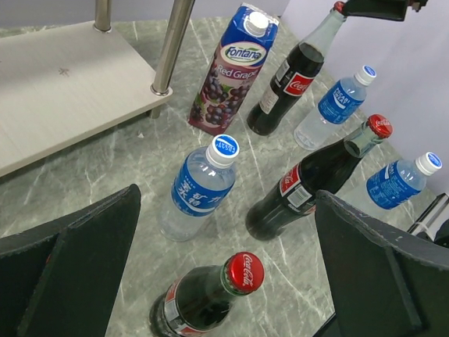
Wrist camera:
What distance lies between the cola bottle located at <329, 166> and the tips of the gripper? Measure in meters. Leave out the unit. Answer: 0.234
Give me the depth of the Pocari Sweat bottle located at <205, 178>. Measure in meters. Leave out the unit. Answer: 0.328
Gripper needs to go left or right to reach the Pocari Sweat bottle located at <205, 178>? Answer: left
